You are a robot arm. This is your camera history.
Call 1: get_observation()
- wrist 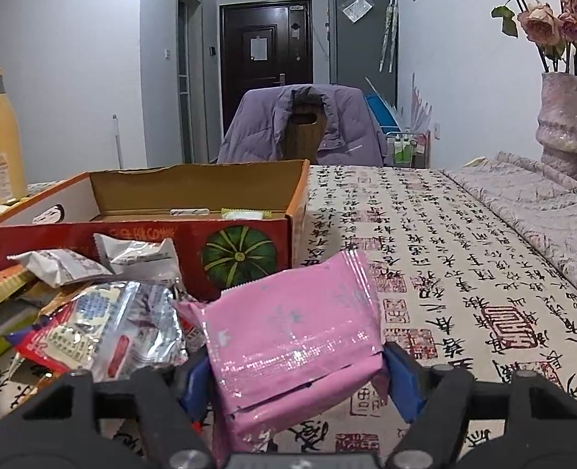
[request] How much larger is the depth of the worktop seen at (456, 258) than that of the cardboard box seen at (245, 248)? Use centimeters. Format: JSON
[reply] {"estimate_cm": 8.1}
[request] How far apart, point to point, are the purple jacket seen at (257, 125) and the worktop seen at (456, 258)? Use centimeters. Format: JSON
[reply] {"estimate_cm": 105.7}
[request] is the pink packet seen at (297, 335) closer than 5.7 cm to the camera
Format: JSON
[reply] {"estimate": false}
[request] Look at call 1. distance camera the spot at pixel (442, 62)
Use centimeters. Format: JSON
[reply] {"estimate_cm": 168.2}
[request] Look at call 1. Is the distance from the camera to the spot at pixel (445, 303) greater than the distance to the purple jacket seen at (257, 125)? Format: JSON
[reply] {"estimate": false}
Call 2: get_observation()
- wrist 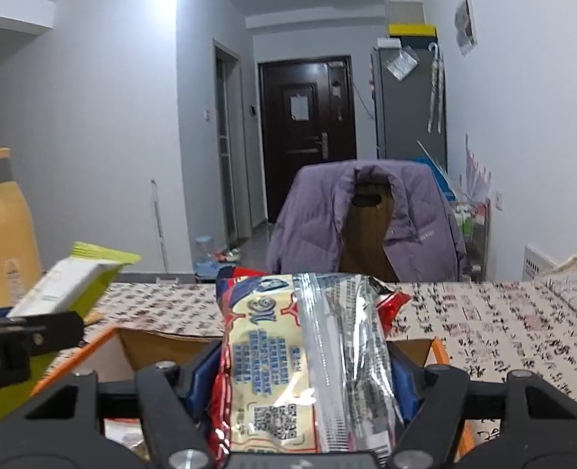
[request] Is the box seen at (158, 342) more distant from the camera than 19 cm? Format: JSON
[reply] {"estimate": true}
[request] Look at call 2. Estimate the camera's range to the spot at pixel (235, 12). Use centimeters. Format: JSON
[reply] {"estimate_cm": 377.9}
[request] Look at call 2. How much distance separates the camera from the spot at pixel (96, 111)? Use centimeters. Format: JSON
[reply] {"estimate_cm": 269.1}
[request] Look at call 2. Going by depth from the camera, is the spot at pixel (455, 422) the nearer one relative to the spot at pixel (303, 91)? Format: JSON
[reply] {"estimate": true}
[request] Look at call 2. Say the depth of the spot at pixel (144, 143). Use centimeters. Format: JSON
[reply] {"estimate_cm": 269.2}
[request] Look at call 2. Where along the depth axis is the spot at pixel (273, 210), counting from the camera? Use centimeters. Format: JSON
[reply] {"estimate_cm": 486.7}
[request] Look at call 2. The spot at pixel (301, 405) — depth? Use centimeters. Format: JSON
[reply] {"estimate_cm": 10.1}
